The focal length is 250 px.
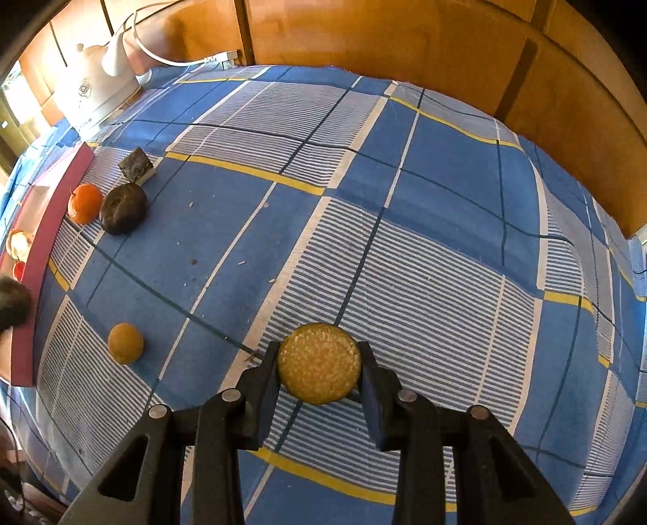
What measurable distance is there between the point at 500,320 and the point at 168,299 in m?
0.211

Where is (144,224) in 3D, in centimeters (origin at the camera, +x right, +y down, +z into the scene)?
(-13.6, -4.5, 15.5)

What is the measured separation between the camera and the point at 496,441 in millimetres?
50

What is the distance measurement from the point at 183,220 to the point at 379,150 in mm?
158

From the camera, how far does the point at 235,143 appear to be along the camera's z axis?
18.2 cm

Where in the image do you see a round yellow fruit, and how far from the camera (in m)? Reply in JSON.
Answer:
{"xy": [320, 370], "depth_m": 0.098}

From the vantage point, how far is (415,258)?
0.465ft

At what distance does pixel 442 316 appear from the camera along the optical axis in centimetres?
12.9

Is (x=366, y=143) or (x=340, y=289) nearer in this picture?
(x=340, y=289)

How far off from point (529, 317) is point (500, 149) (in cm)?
17.2

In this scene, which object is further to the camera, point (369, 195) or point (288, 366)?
point (369, 195)

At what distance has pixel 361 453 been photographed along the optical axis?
103mm

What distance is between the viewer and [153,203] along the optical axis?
163 mm

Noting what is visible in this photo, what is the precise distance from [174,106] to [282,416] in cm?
35.7

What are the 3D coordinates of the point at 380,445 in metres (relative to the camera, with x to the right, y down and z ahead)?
(0.020, 0.053, 0.066)

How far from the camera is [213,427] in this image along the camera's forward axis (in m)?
0.061

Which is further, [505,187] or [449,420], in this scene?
[505,187]

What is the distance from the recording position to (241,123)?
193 millimetres
